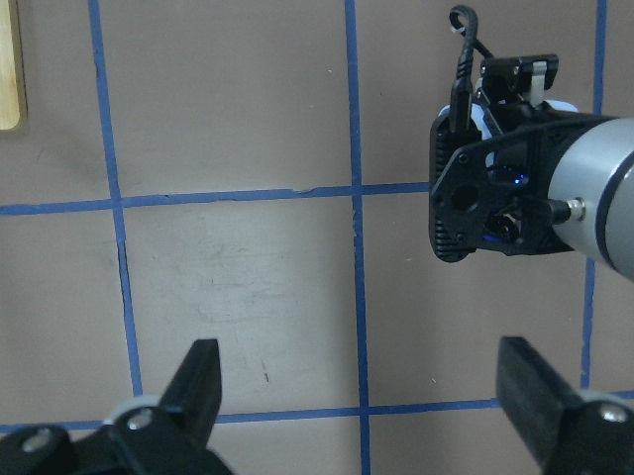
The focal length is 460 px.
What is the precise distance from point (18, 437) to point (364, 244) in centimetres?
39.2

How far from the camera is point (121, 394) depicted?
1.611ft

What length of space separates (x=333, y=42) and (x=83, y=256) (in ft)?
1.066

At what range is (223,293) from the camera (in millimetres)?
475

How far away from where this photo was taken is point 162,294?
0.474m

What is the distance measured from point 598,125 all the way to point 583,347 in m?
0.350

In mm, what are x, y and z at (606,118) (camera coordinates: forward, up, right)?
(230, 59, 140)

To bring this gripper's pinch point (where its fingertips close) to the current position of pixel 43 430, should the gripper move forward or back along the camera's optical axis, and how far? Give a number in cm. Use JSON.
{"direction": "back", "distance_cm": 6.4}

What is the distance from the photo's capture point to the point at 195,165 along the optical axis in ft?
1.490

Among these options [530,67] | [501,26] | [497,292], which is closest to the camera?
[530,67]

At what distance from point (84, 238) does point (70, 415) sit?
194mm

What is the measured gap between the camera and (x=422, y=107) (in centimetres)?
44.9

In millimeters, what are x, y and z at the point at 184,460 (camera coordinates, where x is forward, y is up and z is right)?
(79, -39, -24)

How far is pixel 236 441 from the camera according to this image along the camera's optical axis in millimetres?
502

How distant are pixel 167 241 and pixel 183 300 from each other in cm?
6.2

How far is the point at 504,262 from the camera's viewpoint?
1.560 ft

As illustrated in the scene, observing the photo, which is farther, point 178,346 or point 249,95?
point 178,346

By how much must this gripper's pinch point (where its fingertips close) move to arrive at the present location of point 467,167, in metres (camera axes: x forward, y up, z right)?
(0.088, 0.075, 0.064)

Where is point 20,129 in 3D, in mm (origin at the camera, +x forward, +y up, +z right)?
(445, 103, -294)

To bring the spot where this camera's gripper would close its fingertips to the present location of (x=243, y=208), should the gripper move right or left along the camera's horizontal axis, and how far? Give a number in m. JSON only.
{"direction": "left", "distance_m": 0.093}

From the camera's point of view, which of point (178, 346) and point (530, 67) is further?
point (178, 346)

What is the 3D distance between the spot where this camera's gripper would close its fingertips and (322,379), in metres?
0.353

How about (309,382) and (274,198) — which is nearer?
(274,198)

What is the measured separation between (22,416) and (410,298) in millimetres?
432

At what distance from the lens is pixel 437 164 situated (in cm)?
28.0

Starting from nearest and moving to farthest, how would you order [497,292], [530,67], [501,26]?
1. [530,67]
2. [501,26]
3. [497,292]

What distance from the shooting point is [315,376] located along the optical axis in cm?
49.2
